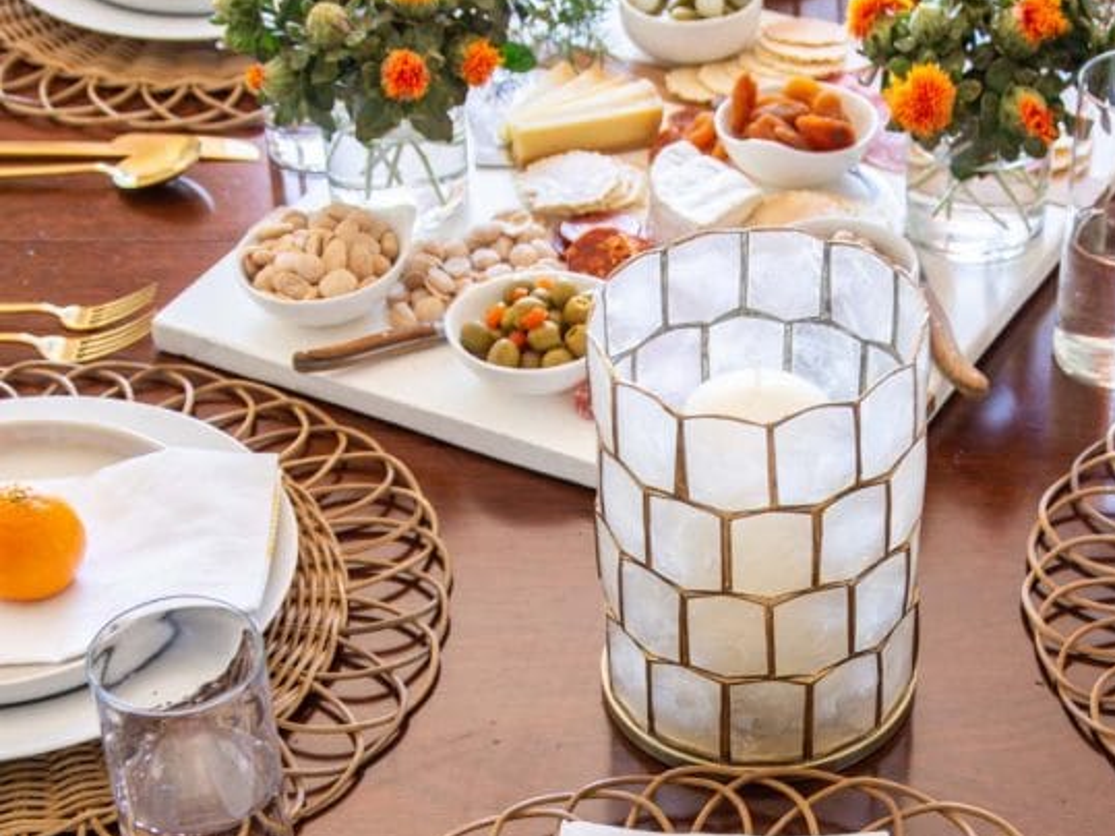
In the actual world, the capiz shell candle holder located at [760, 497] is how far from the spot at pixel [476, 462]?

0.31 metres

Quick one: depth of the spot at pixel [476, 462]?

1.65 metres

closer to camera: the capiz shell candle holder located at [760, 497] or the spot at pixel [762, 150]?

the capiz shell candle holder located at [760, 497]

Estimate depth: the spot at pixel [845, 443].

1.37 metres

